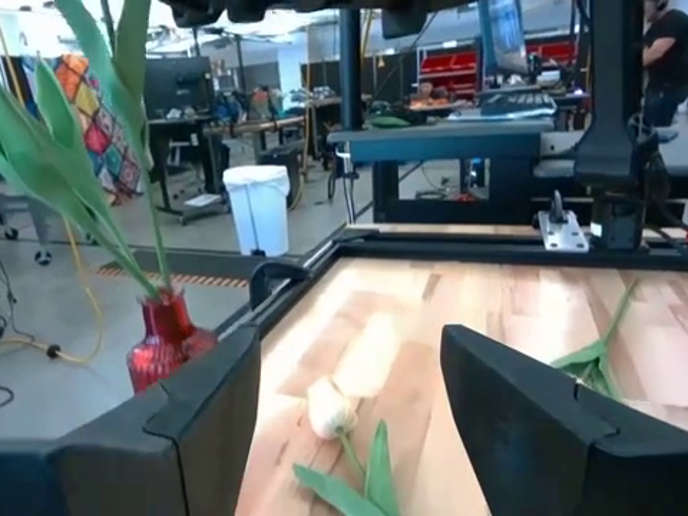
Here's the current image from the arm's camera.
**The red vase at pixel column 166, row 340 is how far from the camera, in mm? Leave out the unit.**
281

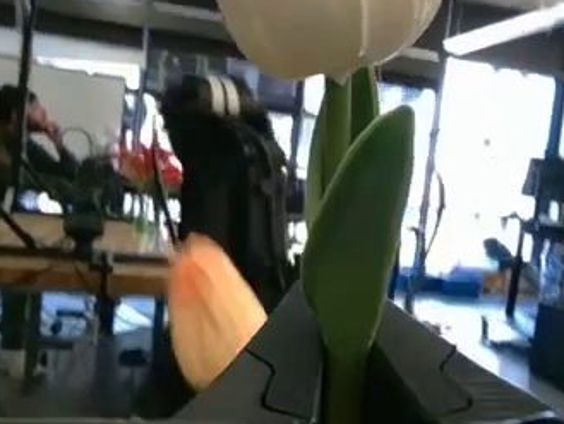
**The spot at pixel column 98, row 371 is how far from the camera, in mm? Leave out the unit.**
2569

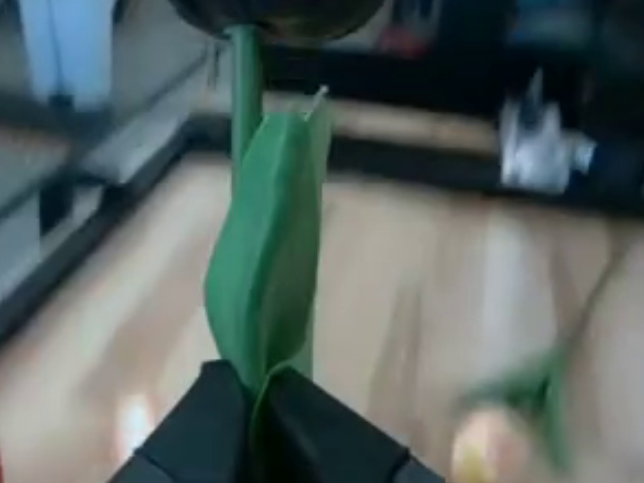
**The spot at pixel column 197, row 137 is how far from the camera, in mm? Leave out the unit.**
668

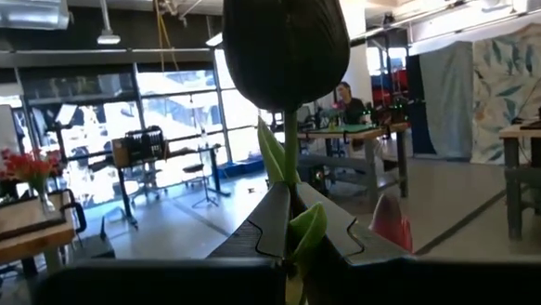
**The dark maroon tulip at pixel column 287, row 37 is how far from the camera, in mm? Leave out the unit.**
92

